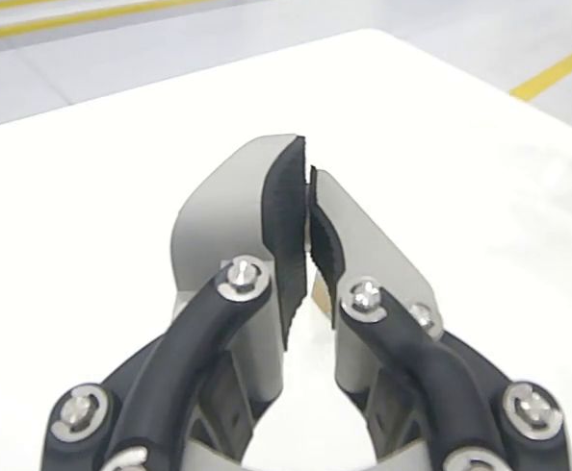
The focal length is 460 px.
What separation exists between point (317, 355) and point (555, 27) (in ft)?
10.80

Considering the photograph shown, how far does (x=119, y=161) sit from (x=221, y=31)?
1.80 meters

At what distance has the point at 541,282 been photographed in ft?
1.30

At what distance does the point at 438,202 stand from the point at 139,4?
2.13m

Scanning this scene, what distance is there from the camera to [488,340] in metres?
0.35

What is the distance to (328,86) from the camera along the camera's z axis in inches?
23.63

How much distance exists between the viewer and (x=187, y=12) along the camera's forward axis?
2.10 metres

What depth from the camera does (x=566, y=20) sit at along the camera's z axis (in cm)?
283.0

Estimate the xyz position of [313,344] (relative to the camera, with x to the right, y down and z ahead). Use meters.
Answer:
(0.020, 0.077, 0.338)

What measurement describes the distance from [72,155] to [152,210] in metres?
0.11

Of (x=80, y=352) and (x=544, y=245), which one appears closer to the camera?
(x=80, y=352)

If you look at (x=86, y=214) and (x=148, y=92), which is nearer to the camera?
(x=86, y=214)

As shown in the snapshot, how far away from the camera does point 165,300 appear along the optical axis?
13.99 inches

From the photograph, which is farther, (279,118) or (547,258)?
(279,118)

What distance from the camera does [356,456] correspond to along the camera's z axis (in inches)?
11.35

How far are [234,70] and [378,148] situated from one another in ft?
0.75

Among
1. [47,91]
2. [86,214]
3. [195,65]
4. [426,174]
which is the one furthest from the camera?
[195,65]

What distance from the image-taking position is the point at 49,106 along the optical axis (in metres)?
1.53

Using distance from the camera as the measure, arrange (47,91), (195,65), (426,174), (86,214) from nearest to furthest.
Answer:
(86,214), (426,174), (47,91), (195,65)

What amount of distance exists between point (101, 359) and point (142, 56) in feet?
5.72

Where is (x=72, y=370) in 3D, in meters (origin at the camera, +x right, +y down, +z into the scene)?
(-0.135, 0.085, 0.312)

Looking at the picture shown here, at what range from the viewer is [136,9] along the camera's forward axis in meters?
2.07

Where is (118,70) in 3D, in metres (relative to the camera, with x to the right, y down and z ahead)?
(-0.633, -0.622, 1.721)
